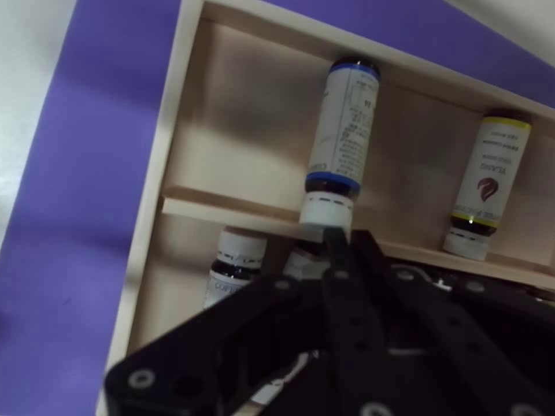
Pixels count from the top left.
Question: Would taping a card over the right half of the image leave the bottle located at <503, 134> mostly uncovered?
(A) no
(B) yes
Answer: A

Question: Would turning the camera right reduce the error in centring the bottle located at <503, 134>?
(A) no
(B) yes
Answer: B

